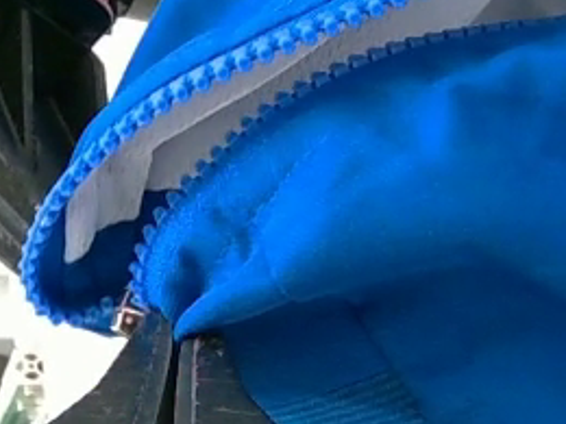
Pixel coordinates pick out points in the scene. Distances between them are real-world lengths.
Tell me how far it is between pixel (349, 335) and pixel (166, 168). About 4.4 cm.
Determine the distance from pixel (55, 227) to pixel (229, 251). About 3.3 cm.
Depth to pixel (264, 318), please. About 14.2 cm.
